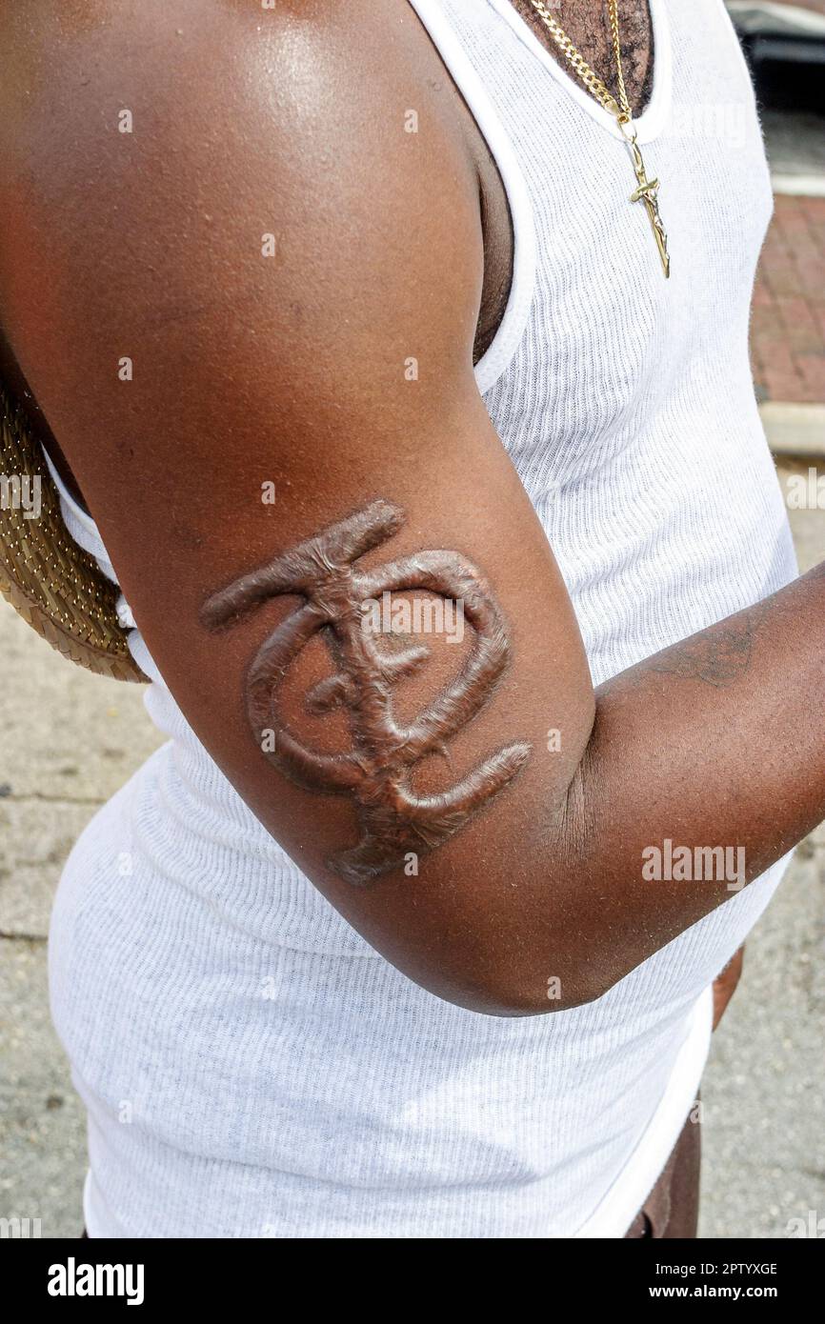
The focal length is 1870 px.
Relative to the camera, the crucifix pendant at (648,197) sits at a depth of 0.56 metres.
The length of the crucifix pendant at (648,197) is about 0.05 metres.
